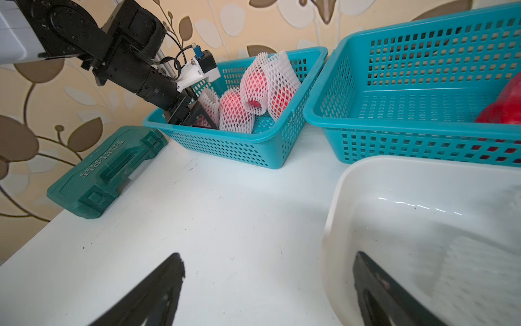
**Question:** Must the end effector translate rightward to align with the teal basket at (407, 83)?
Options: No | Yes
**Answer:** Yes

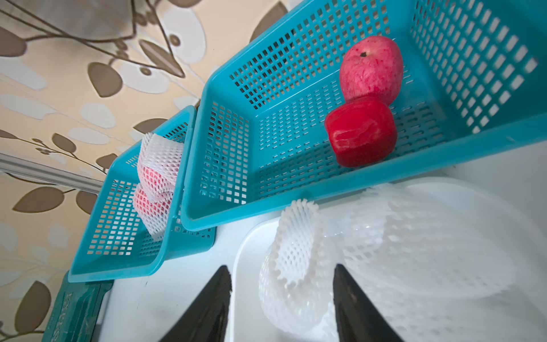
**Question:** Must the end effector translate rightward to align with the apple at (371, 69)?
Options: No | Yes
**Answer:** Yes

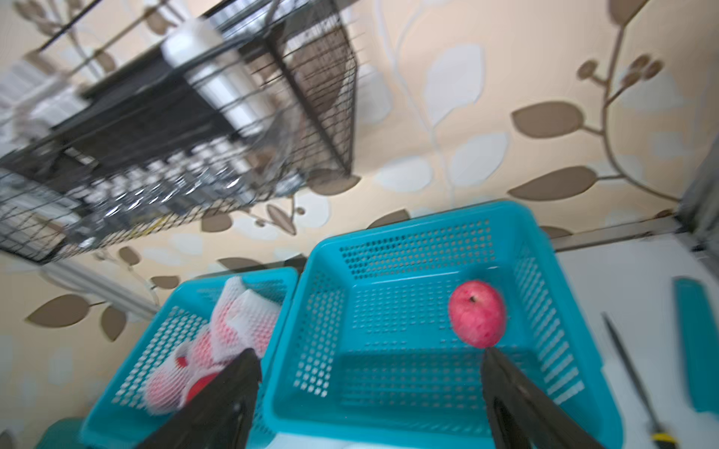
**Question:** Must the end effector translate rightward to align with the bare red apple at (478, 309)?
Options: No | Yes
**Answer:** Yes

